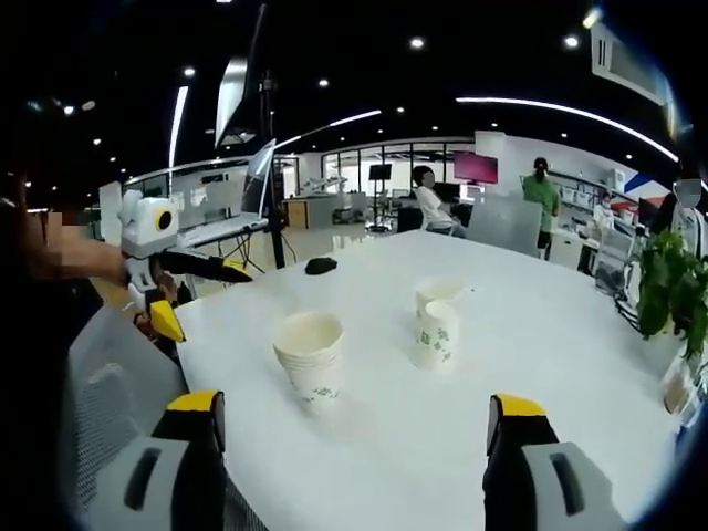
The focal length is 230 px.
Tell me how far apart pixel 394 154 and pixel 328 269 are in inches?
224.24

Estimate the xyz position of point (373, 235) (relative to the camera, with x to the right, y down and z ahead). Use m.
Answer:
(0.377, -1.039, 4.658)

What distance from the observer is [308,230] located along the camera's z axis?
5133mm

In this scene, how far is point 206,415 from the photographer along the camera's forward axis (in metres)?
0.071

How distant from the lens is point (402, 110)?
3.399 m

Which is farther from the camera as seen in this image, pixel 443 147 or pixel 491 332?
pixel 443 147

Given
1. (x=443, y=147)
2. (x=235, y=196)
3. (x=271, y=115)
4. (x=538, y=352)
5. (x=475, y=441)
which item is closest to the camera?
(x=475, y=441)

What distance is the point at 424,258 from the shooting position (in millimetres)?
783

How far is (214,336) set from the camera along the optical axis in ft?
1.246

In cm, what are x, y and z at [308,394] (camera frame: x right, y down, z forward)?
(-5.0, 11.5, 22.8)

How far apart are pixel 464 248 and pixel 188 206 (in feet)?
20.282

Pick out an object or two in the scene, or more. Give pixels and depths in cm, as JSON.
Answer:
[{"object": "white desk", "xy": [530, 332], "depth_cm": 36.2}]

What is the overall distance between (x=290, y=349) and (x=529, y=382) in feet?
1.108

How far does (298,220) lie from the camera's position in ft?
16.816

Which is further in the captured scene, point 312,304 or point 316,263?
point 316,263

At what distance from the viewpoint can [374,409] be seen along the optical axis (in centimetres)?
25.2

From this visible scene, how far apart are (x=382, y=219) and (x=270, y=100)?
451.5 cm

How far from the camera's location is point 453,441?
0.199 metres
